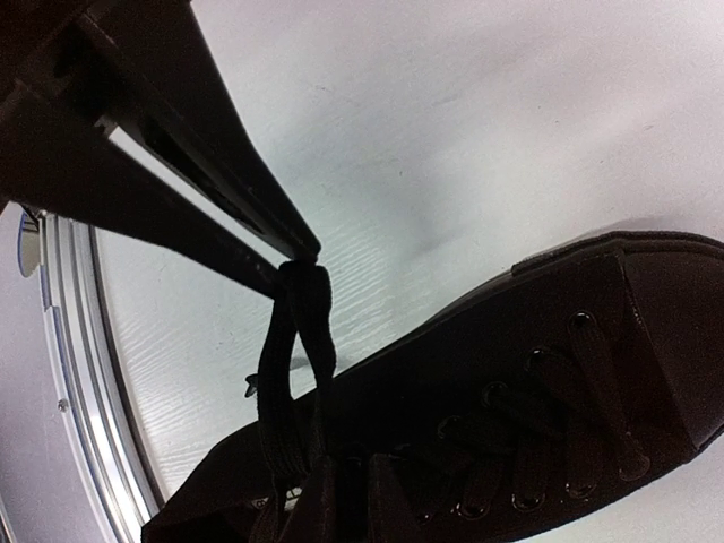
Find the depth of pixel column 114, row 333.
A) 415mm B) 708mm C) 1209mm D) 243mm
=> D
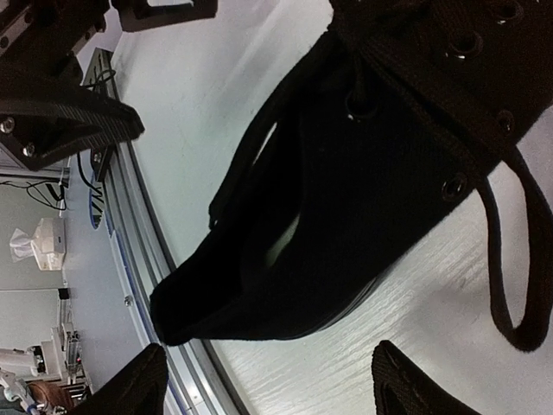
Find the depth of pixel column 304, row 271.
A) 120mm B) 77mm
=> B
